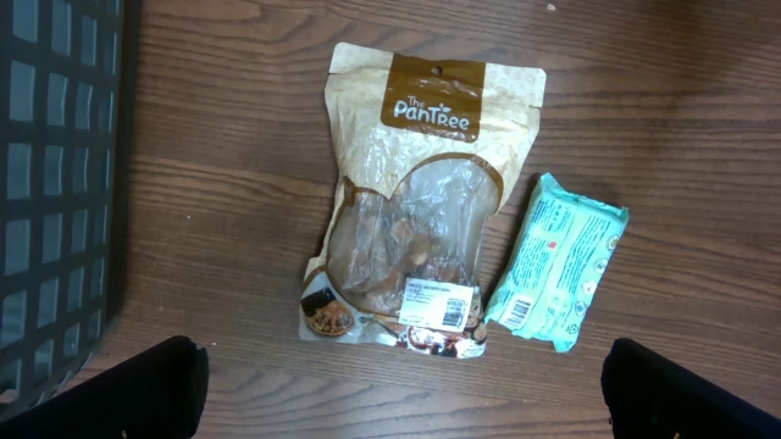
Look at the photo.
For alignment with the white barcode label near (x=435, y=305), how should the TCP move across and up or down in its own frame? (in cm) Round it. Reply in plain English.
To center the white barcode label near (x=435, y=305) on the tool axis, the gripper moves 3 cm right and 11 cm down.
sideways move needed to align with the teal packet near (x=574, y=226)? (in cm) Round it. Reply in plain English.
The TCP must translate sideways to align with the teal packet near (x=574, y=226), by 13 cm right.
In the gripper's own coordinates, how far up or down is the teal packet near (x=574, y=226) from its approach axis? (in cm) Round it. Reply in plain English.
For the arm to point straight at the teal packet near (x=574, y=226), its up/down shift in the tool frame is 6 cm down.
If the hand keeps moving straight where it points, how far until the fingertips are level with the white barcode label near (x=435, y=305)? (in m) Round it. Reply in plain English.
The approach-axis offset between the TCP and the white barcode label near (x=435, y=305) is 0.16 m.
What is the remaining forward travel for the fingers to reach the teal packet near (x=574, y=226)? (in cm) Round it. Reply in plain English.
Depth-wise, along the approach, the teal packet near (x=574, y=226) lies in front of the fingers by 19 cm.
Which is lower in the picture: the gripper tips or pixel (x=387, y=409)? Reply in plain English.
Pixel (x=387, y=409) is lower in the picture.
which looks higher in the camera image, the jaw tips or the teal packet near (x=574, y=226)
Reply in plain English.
The teal packet near (x=574, y=226) is higher in the camera image.
